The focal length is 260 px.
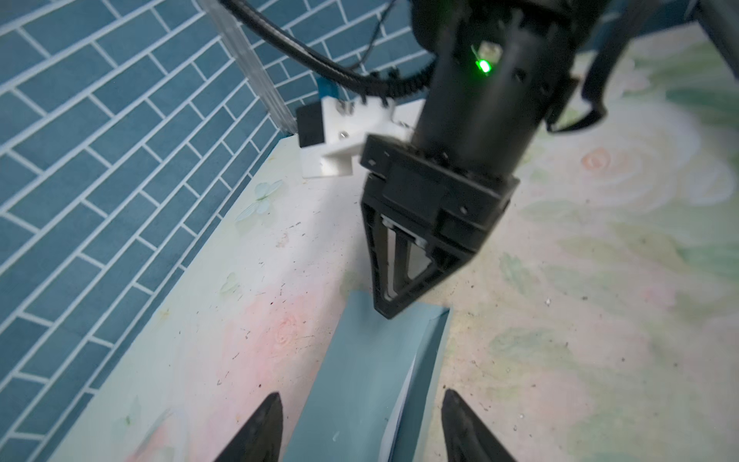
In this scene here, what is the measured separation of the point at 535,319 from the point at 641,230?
11.0 cm

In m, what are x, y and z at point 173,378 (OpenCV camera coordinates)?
(-0.245, 0.154, 0.341)

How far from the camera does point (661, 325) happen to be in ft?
0.56

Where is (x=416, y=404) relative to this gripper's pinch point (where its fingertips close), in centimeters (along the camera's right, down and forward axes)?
(4.6, 6.1, 11.1)

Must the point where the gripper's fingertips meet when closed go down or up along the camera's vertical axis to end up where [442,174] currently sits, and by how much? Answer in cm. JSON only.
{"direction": "up", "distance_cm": 8.0}

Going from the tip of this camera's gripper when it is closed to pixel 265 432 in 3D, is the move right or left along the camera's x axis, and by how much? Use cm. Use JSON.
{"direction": "left", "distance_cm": 2.7}

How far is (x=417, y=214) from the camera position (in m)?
0.12

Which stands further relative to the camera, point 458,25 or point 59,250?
point 59,250

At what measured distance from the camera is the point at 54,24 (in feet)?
1.18

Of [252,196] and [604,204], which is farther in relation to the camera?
[252,196]

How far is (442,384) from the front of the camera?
0.20 m

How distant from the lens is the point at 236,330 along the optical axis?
13.43 inches

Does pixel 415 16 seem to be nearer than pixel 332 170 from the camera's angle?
Yes

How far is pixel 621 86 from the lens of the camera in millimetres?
299

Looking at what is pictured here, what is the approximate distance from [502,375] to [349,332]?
13.9 centimetres

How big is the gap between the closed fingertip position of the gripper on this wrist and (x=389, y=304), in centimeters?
8.4

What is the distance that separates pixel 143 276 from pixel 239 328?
0.851ft

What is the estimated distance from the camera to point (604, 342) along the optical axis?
0.585 feet

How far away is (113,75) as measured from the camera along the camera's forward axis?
0.41 m

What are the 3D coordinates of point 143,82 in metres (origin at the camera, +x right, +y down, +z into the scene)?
(-0.370, -0.275, 0.445)

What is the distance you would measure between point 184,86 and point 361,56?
348 mm

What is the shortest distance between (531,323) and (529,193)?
135mm

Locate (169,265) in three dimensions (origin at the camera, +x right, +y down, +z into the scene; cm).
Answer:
(-36.2, 2.3, 49.3)

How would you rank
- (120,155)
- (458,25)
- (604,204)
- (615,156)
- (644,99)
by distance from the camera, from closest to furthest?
(458,25)
(604,204)
(615,156)
(644,99)
(120,155)

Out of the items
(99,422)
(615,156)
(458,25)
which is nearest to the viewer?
(458,25)

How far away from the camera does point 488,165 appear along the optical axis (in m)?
0.12

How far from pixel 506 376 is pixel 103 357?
57.6 centimetres
